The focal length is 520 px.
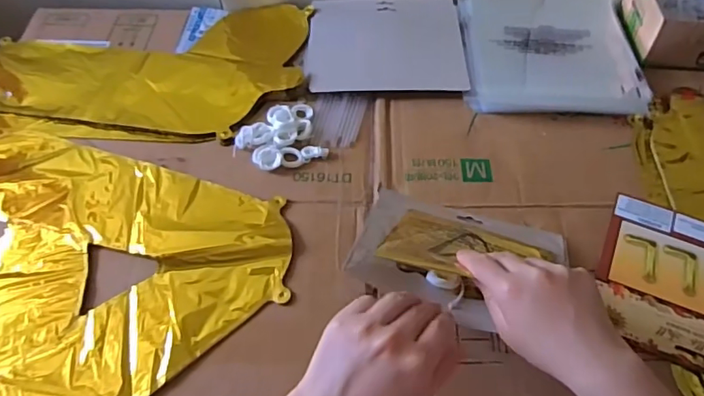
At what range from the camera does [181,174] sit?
589 mm

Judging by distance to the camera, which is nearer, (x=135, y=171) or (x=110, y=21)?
(x=135, y=171)

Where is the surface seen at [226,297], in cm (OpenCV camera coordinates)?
(-11.8, 9.5, 50.6)

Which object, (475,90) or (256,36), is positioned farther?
(256,36)

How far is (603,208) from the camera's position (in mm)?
546

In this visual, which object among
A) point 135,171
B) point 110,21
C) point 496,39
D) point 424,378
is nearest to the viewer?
point 424,378

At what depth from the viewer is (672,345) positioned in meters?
0.467

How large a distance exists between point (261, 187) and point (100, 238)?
0.165 metres

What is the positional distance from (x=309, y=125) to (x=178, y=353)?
0.283 metres

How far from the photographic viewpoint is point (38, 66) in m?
0.708

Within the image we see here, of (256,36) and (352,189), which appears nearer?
(352,189)

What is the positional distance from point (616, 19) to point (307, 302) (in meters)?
0.578

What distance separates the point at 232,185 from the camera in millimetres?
583

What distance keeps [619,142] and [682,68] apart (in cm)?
17.7

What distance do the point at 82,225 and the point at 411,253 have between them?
34.1 cm

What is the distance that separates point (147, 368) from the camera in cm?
47.1

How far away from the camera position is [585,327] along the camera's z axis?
0.345 m

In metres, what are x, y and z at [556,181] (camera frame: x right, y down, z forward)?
(0.230, -0.018, 0.572)

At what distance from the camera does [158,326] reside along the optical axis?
0.489 meters

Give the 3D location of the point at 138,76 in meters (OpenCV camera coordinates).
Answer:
(-0.265, -0.151, 0.679)

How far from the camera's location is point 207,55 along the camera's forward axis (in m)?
0.694

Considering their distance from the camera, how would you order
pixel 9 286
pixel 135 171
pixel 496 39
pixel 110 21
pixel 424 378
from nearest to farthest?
1. pixel 424 378
2. pixel 9 286
3. pixel 135 171
4. pixel 496 39
5. pixel 110 21

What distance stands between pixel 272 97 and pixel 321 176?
13.2 centimetres
